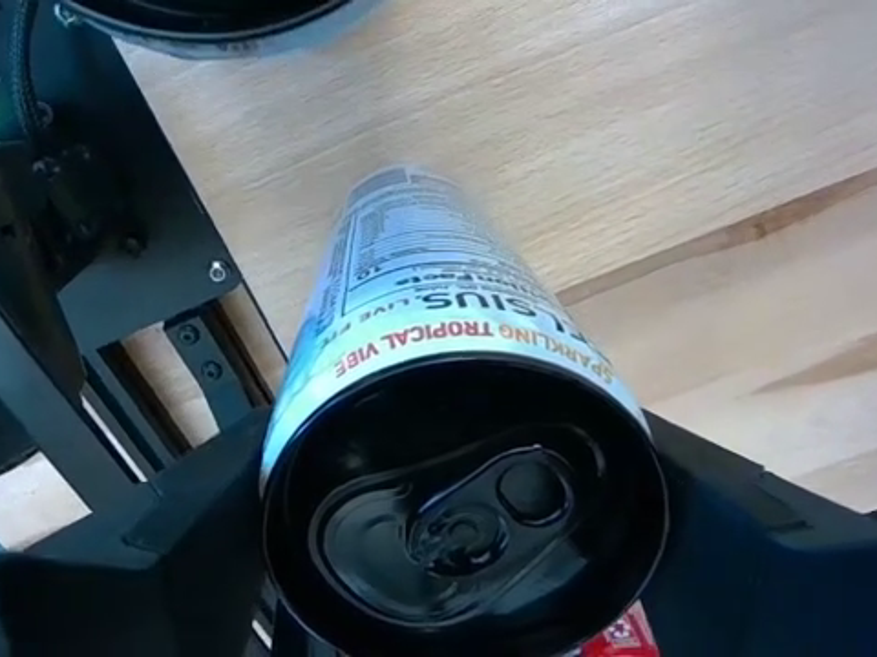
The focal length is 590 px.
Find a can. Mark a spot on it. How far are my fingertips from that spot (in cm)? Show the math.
Where the fingertips would meet: at (433, 436), depth ≈ 11.0 cm
Can: at (466, 491), depth ≈ 7.6 cm
Ahead = object depth − fingertip depth = 7.6 − 11.0 = -3.4 cm
Right of the fingertips ≈ 0.1 cm
Down from the fingertips ≈ 0.1 cm
Straight-line distance = √(ahead² + right² + down²) = √((-3.4)² + 0.1² + 0.1²) = 3.4 cm
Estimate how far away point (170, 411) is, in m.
0.304
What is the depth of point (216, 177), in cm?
21.6
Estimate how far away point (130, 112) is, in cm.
21.5
